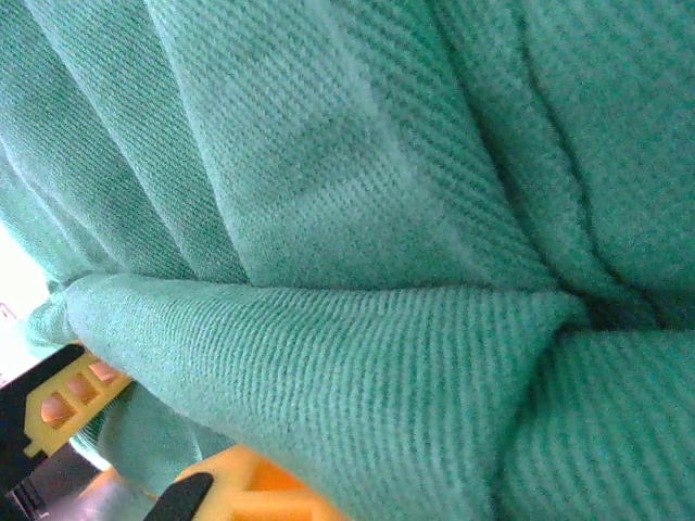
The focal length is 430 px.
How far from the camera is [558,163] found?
6.1cm

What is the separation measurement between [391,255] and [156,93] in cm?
6.8

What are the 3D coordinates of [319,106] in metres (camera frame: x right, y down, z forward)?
(-0.005, -0.026, 0.069)

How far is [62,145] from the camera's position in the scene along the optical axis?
0.12 metres

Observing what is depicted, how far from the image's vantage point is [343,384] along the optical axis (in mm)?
64

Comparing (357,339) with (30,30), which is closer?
(357,339)

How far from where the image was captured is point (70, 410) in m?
0.15

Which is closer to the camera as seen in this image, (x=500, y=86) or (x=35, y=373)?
(x=500, y=86)

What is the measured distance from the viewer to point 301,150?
74 millimetres

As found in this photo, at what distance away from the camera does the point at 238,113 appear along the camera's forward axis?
7.7 centimetres

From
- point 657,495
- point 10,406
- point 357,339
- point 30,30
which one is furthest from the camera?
point 10,406

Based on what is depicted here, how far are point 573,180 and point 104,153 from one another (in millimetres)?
117

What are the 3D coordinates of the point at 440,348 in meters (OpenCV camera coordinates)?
(0.013, 0.012, 0.062)

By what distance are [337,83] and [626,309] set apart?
0.190ft

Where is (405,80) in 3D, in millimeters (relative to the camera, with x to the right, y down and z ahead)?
(8, -27, 62)

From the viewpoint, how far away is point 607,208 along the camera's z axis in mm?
60

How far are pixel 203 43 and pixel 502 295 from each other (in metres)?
0.07

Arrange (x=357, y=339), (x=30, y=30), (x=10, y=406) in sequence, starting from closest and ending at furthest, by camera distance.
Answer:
(x=357, y=339)
(x=30, y=30)
(x=10, y=406)

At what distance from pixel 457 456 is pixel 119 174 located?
113 mm

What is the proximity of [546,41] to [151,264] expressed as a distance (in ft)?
0.37

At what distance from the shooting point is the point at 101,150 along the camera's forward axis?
118 mm

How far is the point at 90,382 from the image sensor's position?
0.16 metres
